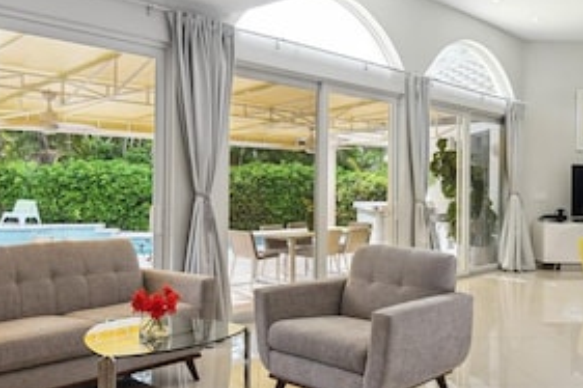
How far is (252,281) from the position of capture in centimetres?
583

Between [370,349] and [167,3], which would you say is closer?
[370,349]

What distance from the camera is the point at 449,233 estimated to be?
8.27 meters

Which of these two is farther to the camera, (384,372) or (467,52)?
(467,52)

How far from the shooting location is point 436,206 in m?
8.07

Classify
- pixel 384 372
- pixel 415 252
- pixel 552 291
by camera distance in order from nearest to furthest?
pixel 384 372 < pixel 415 252 < pixel 552 291

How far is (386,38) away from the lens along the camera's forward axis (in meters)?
6.86

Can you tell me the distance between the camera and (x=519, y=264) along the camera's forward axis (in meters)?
9.06

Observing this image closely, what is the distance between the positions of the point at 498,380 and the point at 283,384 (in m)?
1.47

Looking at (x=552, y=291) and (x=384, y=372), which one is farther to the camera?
(x=552, y=291)

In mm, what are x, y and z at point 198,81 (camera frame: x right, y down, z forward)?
(-751, -904, 4955)

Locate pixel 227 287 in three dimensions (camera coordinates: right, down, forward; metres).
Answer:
(-0.54, 0.79, 5.25)

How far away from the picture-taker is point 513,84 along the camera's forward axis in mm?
9250

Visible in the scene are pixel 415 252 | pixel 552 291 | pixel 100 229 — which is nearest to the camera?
pixel 415 252

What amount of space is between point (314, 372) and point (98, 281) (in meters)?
1.62

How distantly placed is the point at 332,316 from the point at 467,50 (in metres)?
5.85

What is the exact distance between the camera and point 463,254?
8492mm

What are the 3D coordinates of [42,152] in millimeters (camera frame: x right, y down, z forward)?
(-1748, -294, 4330)

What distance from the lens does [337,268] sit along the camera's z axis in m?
6.59

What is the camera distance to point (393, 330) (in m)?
3.05

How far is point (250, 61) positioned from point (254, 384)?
288 centimetres

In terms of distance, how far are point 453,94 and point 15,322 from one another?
6095 millimetres

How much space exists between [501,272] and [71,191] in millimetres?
6506
